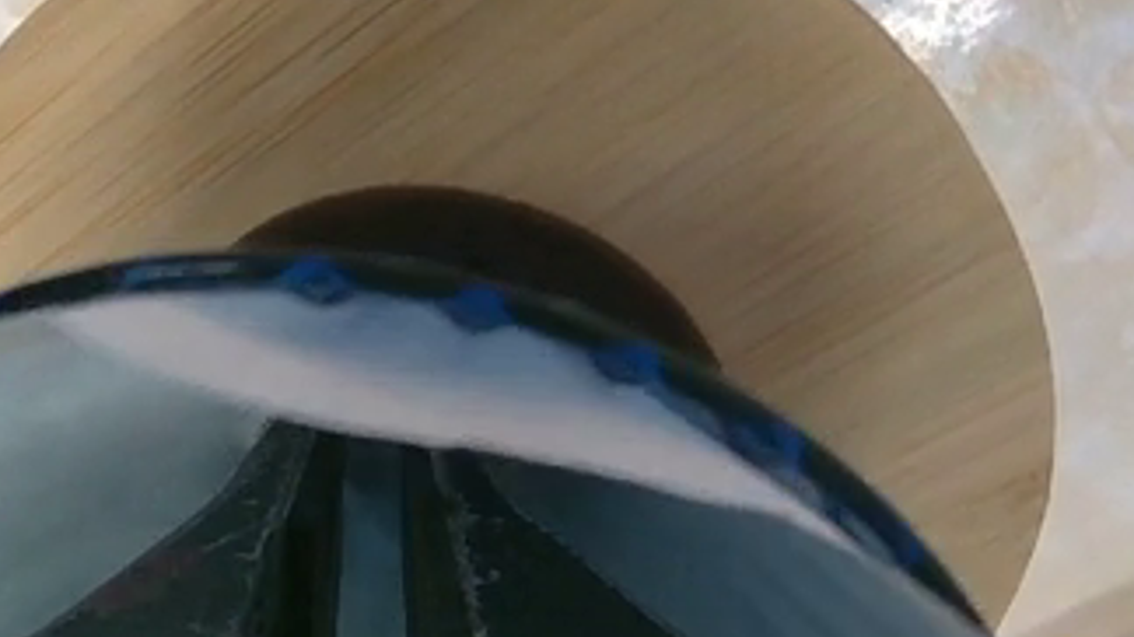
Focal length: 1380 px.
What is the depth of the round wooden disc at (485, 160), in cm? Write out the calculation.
Real size ≈ 9.9 cm
Edge pixels: (11, 36), (1036, 306)
Size in pixels = √((1036 − 11)² + (306 − 36)²) = 1060 px
Depth = focal length × real size / size in pixels = 1380 × 9.9 / 1060 = 12.9 cm
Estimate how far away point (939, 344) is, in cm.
12.8
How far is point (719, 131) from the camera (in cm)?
12.3
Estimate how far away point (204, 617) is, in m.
0.084
